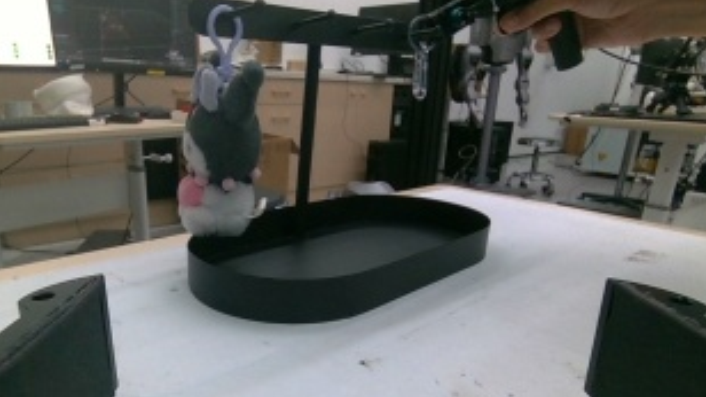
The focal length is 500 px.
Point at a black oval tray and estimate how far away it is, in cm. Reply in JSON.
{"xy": [338, 253], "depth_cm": 43.6}
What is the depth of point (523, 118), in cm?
361.0
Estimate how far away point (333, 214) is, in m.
0.509
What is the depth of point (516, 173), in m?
3.801
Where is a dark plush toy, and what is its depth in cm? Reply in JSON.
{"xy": [221, 138], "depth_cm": 33.4}
